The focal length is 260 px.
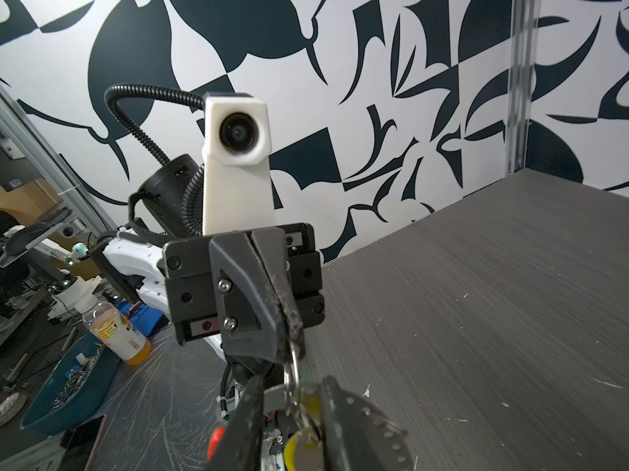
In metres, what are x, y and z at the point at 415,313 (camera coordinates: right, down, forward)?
(0.185, 0.136, 0.508)

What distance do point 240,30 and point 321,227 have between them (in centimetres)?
44.3

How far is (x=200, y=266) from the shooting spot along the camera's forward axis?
151 millimetres

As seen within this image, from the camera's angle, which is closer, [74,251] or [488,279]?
[488,279]

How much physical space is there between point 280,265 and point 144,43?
55.0 cm

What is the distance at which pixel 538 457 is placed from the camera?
1.049ft

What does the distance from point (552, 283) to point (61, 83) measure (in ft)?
3.01

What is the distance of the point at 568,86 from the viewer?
0.61 metres

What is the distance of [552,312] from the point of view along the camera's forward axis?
439 millimetres

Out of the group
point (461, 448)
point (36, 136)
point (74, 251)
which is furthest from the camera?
point (74, 251)

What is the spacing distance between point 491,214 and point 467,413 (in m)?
0.44

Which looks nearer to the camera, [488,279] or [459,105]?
[488,279]

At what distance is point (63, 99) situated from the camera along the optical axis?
456 mm

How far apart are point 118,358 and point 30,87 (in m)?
0.58

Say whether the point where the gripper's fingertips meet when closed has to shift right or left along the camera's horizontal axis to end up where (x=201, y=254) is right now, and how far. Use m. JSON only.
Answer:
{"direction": "left", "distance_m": 0.058}

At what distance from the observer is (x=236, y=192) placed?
155 mm

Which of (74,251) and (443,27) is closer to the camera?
(443,27)

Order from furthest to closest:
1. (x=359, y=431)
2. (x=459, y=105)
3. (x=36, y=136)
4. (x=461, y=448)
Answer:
(x=459, y=105)
(x=36, y=136)
(x=461, y=448)
(x=359, y=431)

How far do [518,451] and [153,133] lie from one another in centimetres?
73.7

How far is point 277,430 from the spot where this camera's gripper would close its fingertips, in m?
0.39

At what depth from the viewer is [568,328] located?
1.362 feet

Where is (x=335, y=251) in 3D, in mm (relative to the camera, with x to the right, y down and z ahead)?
(54, 44, 772)

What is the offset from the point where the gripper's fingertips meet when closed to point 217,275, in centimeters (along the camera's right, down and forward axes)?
(-4.5, -3.0, 5.0)

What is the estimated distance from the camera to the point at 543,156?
0.72 meters

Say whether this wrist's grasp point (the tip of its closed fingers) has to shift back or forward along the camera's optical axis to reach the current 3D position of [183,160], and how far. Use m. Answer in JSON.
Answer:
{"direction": "forward", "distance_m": 0.126}

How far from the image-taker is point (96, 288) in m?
1.01

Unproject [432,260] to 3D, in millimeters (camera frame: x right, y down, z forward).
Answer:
(251, 51, 595)
